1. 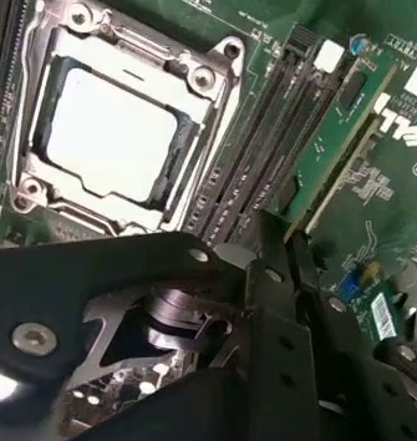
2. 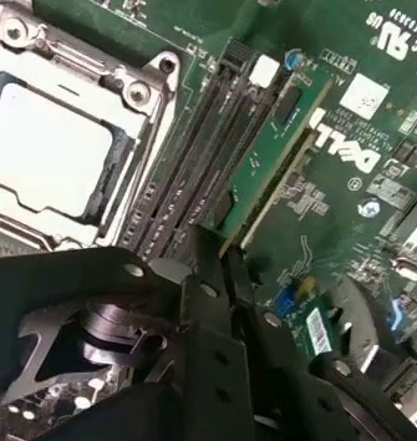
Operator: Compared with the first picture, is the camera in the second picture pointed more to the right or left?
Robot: right
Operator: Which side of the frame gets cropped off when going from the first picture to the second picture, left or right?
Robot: left
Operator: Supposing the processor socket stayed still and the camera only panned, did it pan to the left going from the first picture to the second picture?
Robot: no
